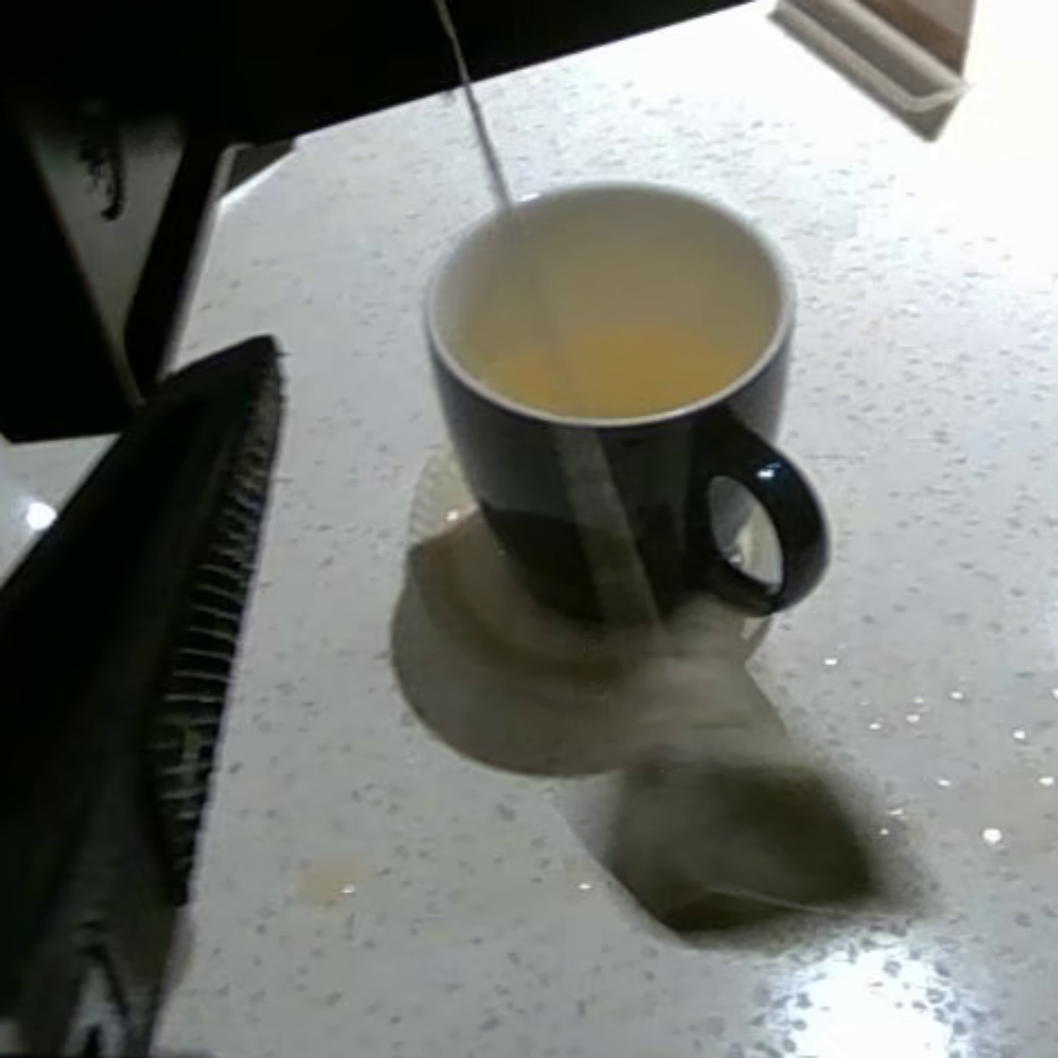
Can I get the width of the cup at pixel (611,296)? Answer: I'd estimate 8.2 cm.
